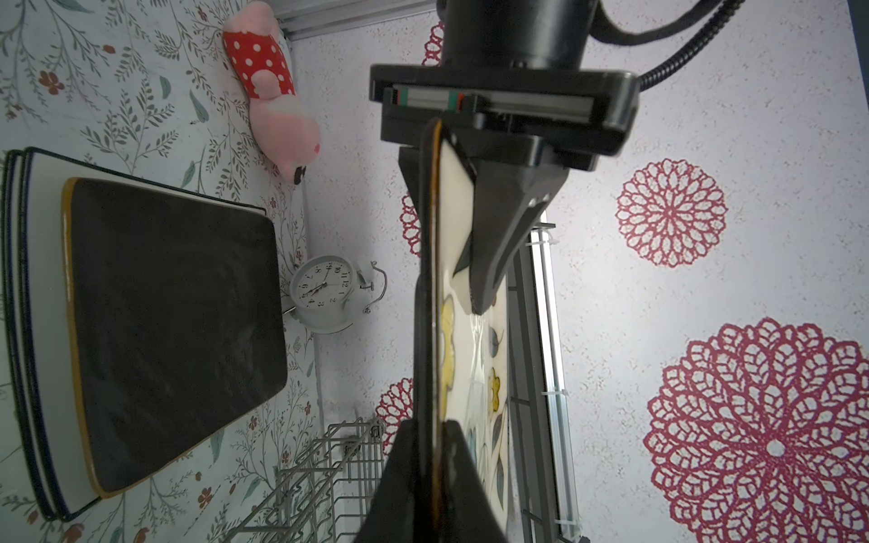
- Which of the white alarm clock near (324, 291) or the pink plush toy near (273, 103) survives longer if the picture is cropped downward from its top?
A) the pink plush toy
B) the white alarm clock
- B
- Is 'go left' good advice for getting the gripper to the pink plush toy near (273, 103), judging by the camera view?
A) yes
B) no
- A
